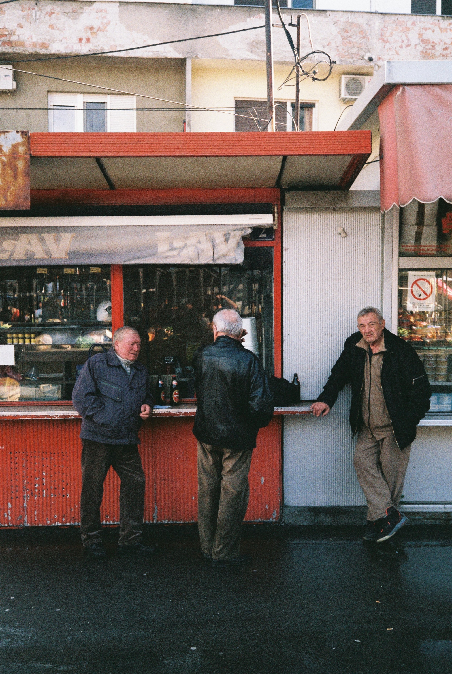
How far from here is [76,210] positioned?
16.0ft

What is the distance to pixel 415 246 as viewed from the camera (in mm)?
5016

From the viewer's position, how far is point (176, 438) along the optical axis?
15.8ft

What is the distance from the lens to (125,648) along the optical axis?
9.78ft

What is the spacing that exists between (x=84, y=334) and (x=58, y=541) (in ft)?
6.09

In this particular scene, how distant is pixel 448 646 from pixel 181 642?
1.52 metres

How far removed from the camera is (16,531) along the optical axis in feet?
15.5

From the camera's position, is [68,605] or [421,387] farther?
[421,387]

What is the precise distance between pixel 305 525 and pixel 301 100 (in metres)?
8.62

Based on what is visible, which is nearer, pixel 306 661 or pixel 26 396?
pixel 306 661

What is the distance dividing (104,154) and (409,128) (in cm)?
228

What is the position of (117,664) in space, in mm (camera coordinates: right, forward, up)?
(-585, 2844, -1770)

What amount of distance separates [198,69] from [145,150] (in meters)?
7.04

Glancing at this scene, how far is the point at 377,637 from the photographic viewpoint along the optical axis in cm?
309

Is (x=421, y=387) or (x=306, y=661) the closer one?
(x=306, y=661)

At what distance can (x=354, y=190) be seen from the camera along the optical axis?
4824 mm

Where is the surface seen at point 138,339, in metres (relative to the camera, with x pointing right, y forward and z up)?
(-0.71, 4.26, -0.02)

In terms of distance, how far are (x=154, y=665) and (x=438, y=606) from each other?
1.87m

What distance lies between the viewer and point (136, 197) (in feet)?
16.0

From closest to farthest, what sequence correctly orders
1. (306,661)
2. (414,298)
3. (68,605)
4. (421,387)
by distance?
(306,661) → (68,605) → (421,387) → (414,298)

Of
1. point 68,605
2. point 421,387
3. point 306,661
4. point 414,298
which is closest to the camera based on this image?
point 306,661

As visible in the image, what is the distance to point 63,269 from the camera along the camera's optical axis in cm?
498

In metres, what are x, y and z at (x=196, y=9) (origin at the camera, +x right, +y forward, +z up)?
(-0.55, 9.75, 6.08)
